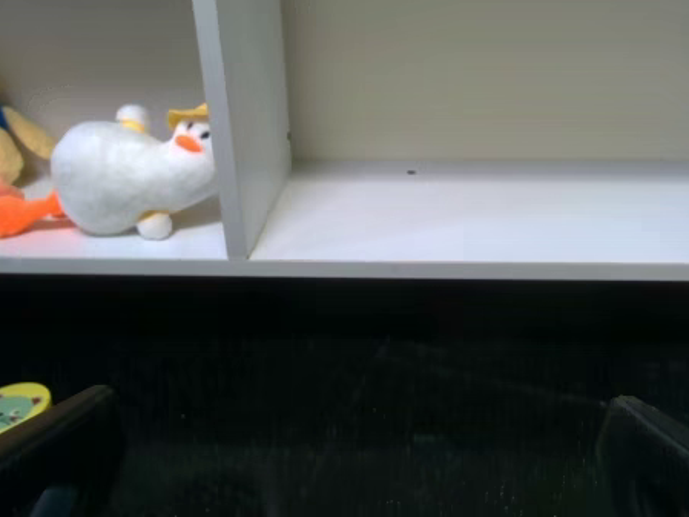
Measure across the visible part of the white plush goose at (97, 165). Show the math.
Physical size: about 7.5 cm
Edges: (97, 124), (99, 234)
Apparent size = sqrt((99 - 97)^2 + (234 - 124)^2) = 110 px
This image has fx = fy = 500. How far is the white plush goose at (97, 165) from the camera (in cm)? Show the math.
Depth = focal length * physical size / apparent size = 500 * 7.5 / 110 = 34.1 cm
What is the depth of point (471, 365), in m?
0.35
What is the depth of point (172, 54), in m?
0.42
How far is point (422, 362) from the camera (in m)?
0.35
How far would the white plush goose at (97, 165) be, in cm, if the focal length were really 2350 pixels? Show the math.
Depth = focal length * physical size / apparent size = 2350 * 7.5 / 110 = 160.2 cm
